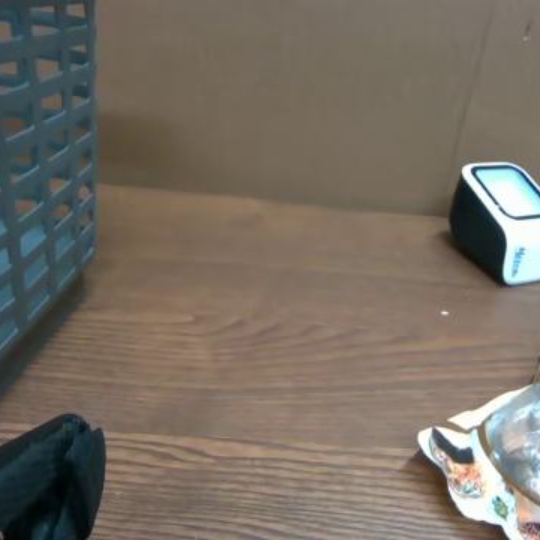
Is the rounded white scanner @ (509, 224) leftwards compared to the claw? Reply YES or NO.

NO

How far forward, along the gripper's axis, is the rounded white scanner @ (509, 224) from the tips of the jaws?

375 mm

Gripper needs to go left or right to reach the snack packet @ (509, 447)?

right

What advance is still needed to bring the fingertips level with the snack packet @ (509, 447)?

139 mm

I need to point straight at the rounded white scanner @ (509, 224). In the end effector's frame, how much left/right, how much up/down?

175 mm right, 94 mm down

